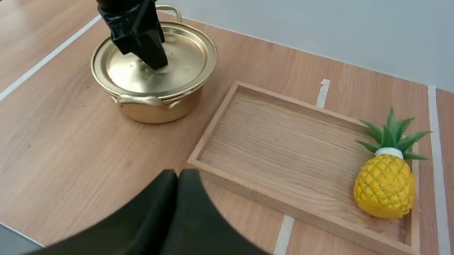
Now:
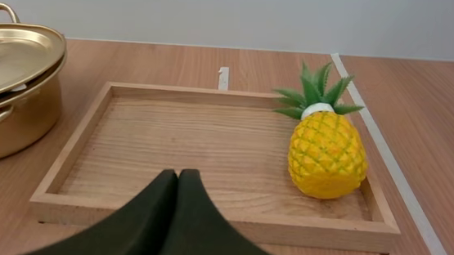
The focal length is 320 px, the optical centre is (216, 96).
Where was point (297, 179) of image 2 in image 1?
[357, 198]
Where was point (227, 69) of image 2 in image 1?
[328, 81]
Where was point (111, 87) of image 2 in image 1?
[238, 86]
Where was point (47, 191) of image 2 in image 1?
[196, 158]
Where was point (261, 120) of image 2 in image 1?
[344, 139]
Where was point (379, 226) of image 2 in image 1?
[406, 248]
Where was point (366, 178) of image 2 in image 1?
[409, 213]
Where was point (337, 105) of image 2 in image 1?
[407, 152]
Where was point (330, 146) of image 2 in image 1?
[387, 187]
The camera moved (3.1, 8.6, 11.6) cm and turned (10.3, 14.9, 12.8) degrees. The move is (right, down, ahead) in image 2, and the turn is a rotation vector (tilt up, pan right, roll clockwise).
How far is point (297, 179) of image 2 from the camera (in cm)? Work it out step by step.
Same point in image 1: (357, 198)
Lens distortion: small
With the camera's turn undone = (357, 198) rotated by (-10.3, -14.9, -12.8) degrees = (297, 228)
Disparity in y = 228 − 179 = 49 px
Pixels from centre = 228 − 96 = 132 px
Depth = (focal length × move down − pixels from centre × move ahead) / disparity = (320 × 8.6 − 132 × 11.6) / 49 = (2752 − 1531.2) / 49 = 1220.8 / 49 = 24.9 cm
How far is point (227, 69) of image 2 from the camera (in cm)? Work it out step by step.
Same point in image 1: (328, 81)
Lens distortion: small
With the camera's turn undone = (328, 81) rotated by (-10.3, -14.9, -12.8) degrees = (242, 124)
Disparity in y = 124 − 69 = 55 px
Pixels from centre = 124 − 96 = 28 px
Depth = (focal length × move down − pixels from centre × move ahead) / disparity = (320 × 8.6 − 28 × 11.6) / 55 = (2752 − 324.8) / 55 = 2427.2 / 55 = 44.1 cm
